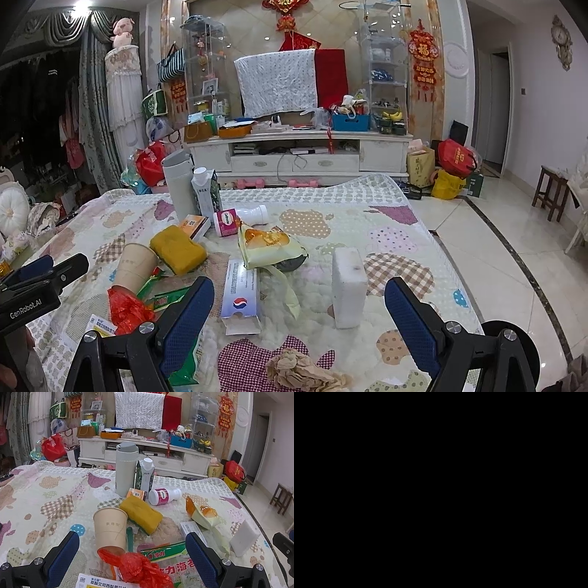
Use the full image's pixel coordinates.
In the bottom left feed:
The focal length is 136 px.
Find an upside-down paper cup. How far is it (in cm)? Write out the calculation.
Position in the image: (110, 527)
Opposite edges: (94, 529), (126, 530)
Span in the image = √((126 - 94)² + (530 - 529)²) = 32 px
Real span ≈ 6.2 cm
Distance from the camera = focal length · real span / span in the image = 136 · 6.2 / 32 = 26.4 cm
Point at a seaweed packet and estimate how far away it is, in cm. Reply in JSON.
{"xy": [180, 576], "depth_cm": 18.6}
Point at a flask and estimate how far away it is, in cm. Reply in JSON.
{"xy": [125, 468], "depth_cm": 40.1}
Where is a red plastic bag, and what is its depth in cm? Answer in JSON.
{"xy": [145, 576], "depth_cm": 17.4}
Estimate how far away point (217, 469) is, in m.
1.671
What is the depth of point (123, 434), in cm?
173.2
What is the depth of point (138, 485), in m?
0.426
